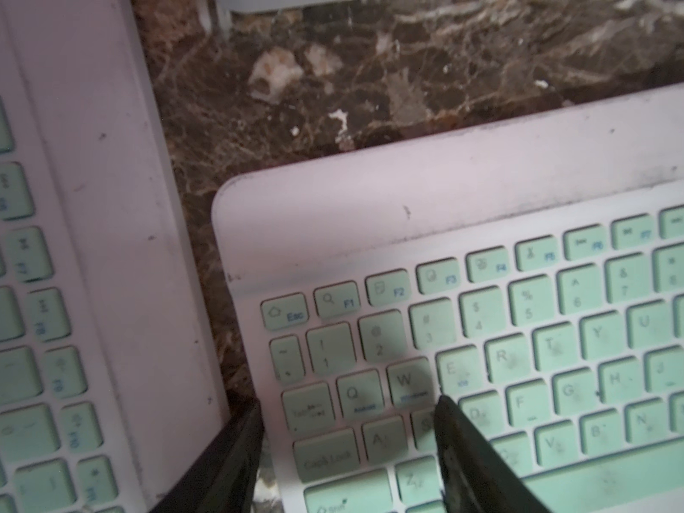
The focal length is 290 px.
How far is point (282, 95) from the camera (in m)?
0.088
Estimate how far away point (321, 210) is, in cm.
8.5
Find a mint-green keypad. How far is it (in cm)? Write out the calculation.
Location: (24, 428)
Endpoints: (20, 409), (32, 457)
Size in pixels = sqrt((32 - 20)**2 + (457 - 409)**2) = 49 px
Real size ~ 1.4 cm
Depth = focal length * real size / size in pixels = 290 * 1.4 / 49 = 8.3 cm
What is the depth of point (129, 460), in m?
0.088
